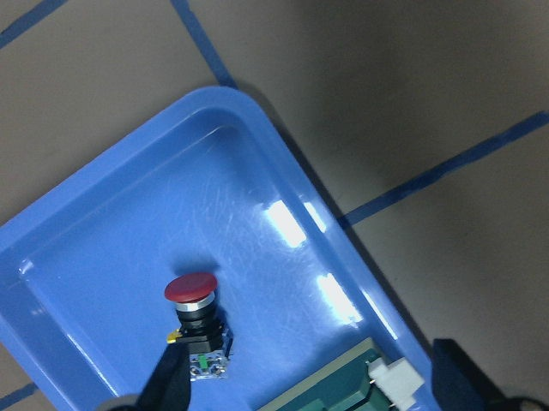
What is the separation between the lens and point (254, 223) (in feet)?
0.962

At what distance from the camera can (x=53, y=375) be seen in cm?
29.3

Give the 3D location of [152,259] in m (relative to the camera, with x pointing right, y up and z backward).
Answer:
(-0.097, -0.039, -0.302)

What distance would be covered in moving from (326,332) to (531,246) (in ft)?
0.549

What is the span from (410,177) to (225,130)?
0.137m

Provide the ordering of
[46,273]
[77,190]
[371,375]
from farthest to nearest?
[46,273] > [371,375] > [77,190]

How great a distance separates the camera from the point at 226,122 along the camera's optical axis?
0.878 feet

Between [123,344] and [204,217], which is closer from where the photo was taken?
[204,217]

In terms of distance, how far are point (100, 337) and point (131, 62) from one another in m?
0.213

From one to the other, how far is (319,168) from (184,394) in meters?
0.193

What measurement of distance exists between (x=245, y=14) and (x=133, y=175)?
0.438 feet

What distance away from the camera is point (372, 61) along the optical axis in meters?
0.270

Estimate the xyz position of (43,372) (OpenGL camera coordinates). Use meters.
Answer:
(-0.171, -0.120, -0.288)

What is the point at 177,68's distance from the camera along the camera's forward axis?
10.89 inches

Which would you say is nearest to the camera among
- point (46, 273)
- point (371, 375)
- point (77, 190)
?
point (77, 190)

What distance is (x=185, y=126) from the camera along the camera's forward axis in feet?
0.844

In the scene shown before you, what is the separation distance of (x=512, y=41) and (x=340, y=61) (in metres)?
0.113

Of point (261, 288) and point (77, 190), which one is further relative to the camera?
point (261, 288)

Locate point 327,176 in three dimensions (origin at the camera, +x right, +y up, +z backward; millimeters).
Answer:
(34, 22, -294)

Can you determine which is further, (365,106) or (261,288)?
(261,288)

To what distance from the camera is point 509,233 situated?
0.299 m

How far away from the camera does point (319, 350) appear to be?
0.313 meters

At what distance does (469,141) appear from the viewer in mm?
282
